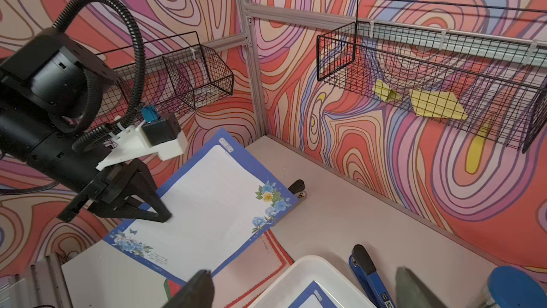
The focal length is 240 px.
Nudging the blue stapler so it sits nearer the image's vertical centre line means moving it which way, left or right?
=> left
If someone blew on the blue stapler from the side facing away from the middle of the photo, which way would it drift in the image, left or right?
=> left
